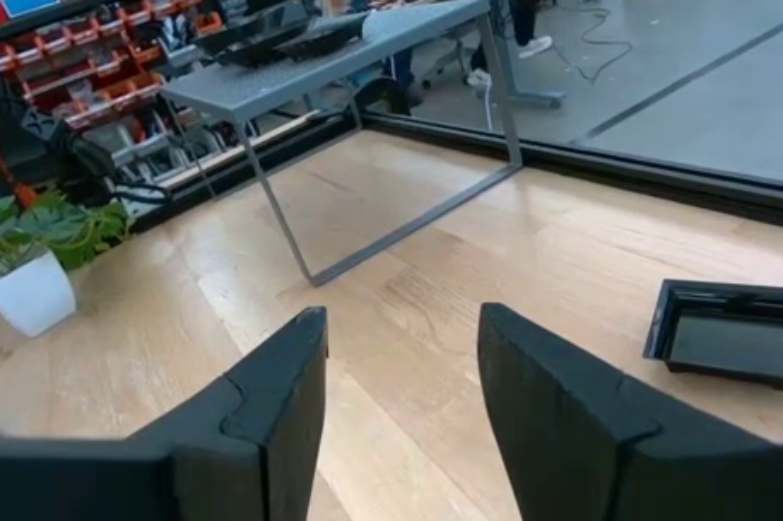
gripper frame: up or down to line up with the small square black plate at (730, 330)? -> You'd move down.
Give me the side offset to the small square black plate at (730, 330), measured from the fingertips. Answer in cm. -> Probably 17.7 cm to the right.
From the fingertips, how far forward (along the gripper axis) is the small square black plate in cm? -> Roughly 13.8 cm.
